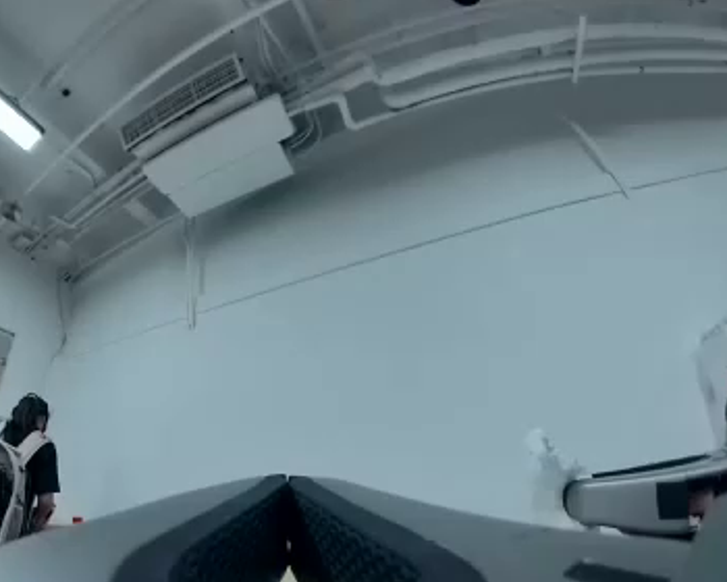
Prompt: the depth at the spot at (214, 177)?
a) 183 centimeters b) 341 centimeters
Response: a

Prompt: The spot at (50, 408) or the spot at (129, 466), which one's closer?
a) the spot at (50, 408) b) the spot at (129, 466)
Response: b

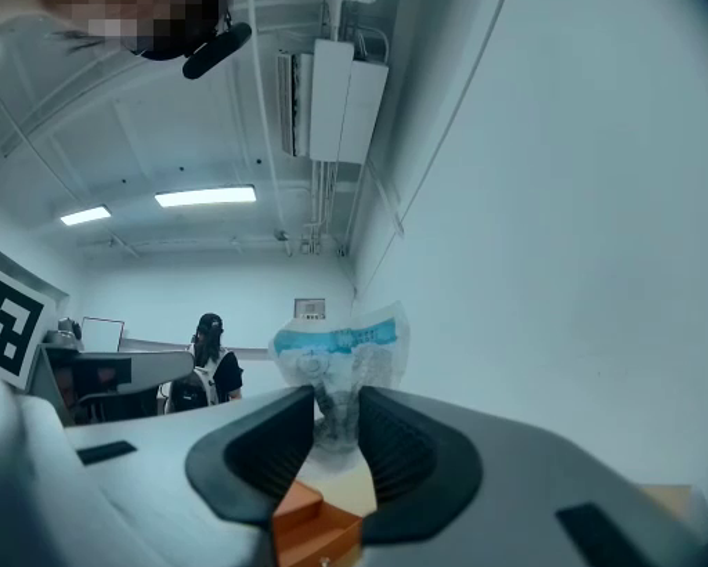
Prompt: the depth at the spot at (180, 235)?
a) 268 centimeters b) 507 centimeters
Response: a

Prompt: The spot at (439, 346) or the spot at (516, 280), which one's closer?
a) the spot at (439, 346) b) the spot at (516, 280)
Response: b

